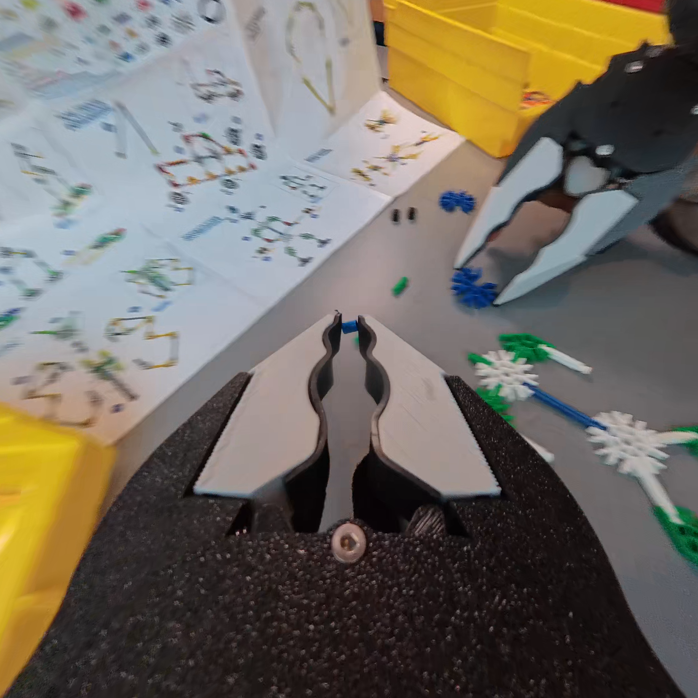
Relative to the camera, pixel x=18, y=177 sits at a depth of 10.4 inches.
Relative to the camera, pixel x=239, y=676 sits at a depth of 1.5 inches.
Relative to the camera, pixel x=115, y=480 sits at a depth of 7.4 inches.
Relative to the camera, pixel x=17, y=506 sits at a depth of 7.0 inches.
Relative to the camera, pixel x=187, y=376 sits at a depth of 8.8 inches.
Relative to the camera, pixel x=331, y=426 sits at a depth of 7.9 inches.
